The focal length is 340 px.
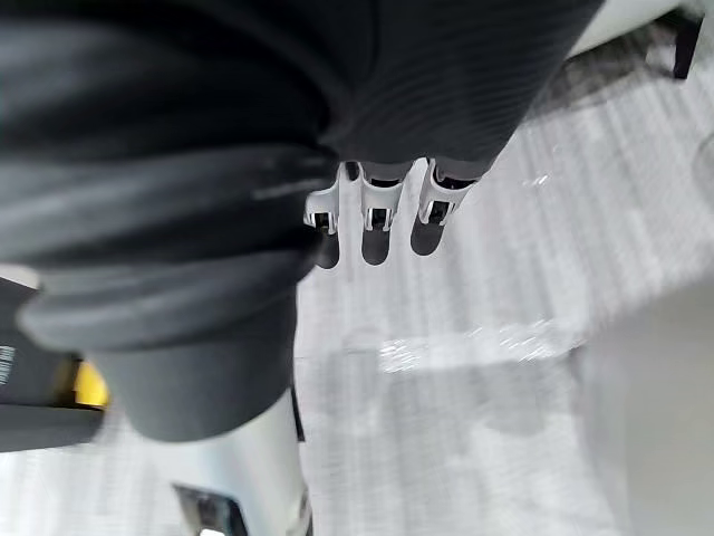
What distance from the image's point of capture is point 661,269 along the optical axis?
0.479 m

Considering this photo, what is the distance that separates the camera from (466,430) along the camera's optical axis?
503 millimetres

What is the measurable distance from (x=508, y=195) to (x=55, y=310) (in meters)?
0.649

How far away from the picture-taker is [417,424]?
1.732 ft

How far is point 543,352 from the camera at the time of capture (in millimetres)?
498

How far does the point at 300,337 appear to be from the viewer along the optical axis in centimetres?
64.6

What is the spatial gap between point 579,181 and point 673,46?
0.313m

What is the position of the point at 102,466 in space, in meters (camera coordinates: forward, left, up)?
(0.719, 0.528, -0.393)

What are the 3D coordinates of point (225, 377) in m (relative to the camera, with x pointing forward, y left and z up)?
(0.061, 0.022, -0.017)

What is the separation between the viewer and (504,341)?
522 mm

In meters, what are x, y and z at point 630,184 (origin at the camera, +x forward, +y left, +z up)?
(0.526, -0.446, 0.155)

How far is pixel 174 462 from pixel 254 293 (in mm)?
37

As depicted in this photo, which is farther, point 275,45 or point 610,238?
point 610,238

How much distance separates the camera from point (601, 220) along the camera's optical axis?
526 mm

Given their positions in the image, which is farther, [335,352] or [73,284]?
[335,352]

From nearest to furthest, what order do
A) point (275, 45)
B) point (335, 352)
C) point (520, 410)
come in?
point (275, 45) → point (520, 410) → point (335, 352)

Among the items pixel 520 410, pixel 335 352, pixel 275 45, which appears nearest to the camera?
pixel 275 45

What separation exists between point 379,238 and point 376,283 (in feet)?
1.546

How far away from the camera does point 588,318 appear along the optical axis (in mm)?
492

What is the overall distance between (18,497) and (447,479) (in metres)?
1.004

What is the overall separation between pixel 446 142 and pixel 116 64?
0.219 feet

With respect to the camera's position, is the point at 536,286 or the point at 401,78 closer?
the point at 401,78

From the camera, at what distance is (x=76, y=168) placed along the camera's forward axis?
0.043 m
